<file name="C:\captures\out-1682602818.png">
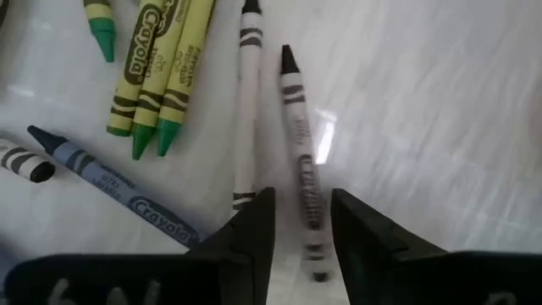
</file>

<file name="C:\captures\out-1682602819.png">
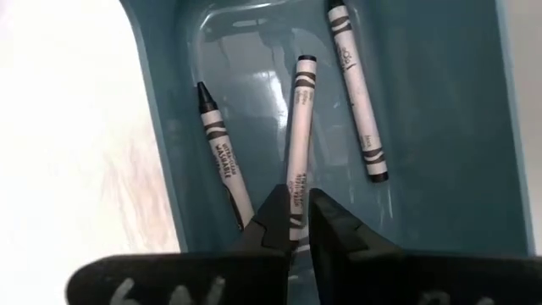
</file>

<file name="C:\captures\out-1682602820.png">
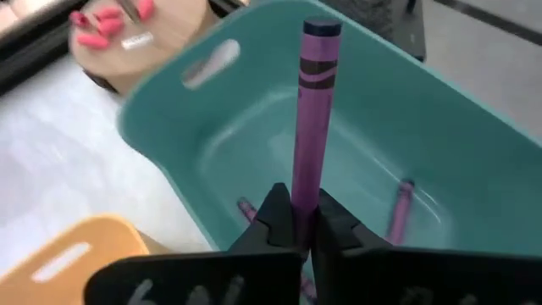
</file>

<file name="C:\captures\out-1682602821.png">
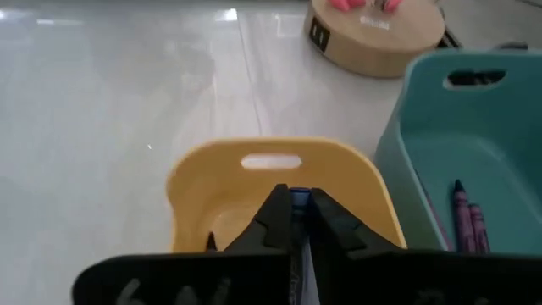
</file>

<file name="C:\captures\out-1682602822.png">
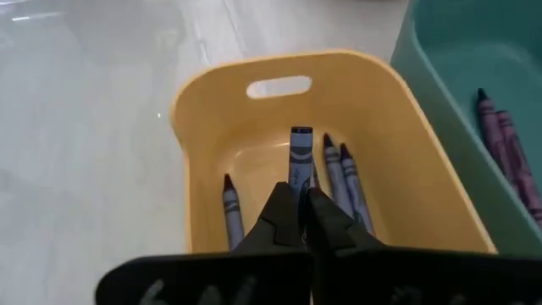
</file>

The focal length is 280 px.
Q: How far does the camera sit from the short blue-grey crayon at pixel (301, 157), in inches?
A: 4.3 inches
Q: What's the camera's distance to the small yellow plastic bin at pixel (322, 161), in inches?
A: 6.5 inches
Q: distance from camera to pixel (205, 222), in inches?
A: 4.9 inches
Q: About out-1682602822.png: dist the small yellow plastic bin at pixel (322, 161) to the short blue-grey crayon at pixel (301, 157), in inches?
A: 2.4 inches
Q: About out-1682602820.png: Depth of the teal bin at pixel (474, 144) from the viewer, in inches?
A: 5.5 inches
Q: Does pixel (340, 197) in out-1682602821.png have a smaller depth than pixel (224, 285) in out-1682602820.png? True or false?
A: False
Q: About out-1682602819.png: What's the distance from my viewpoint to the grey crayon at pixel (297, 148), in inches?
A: 4.6 inches
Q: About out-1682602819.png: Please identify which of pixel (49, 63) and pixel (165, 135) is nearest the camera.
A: Pixel (165, 135)
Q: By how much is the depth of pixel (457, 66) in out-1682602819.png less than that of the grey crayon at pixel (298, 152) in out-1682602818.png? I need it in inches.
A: 1.0 inches
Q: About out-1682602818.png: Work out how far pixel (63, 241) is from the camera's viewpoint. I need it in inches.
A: 3.9 inches
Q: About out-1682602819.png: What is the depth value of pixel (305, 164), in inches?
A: 4.6 inches
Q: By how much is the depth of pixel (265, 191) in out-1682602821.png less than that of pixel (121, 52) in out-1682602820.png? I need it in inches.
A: 2.9 inches
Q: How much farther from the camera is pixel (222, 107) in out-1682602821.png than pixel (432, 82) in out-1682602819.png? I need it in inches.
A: 5.4 inches
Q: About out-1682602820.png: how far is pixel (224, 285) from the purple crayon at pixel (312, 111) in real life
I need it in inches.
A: 1.8 inches
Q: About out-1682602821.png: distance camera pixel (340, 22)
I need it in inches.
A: 10.2 inches
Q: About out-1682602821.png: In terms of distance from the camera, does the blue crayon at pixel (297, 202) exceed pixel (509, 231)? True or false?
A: False
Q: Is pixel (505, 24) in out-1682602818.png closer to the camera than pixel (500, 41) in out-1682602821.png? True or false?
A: True
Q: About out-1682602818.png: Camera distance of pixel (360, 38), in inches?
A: 4.4 inches
